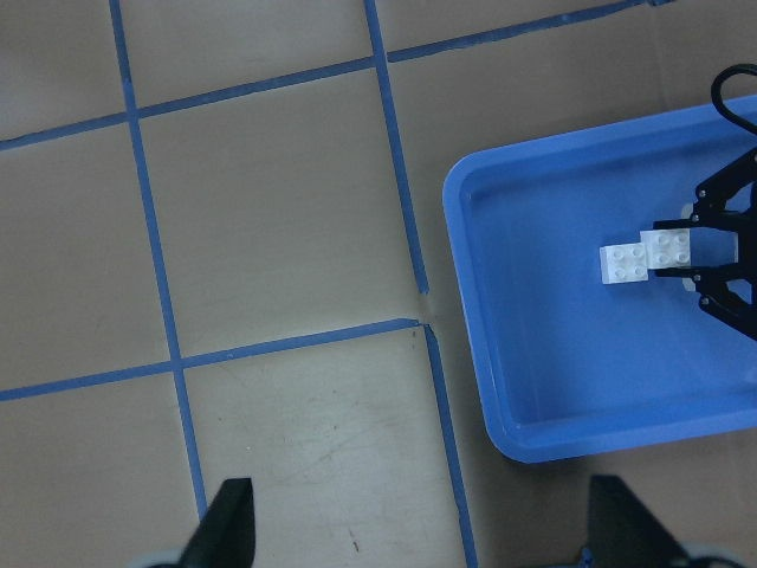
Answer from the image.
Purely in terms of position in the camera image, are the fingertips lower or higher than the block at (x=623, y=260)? The fingertips are lower in the camera image.
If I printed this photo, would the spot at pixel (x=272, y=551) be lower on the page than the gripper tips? Yes.
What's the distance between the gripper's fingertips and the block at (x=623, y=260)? That's about 367 millimetres.
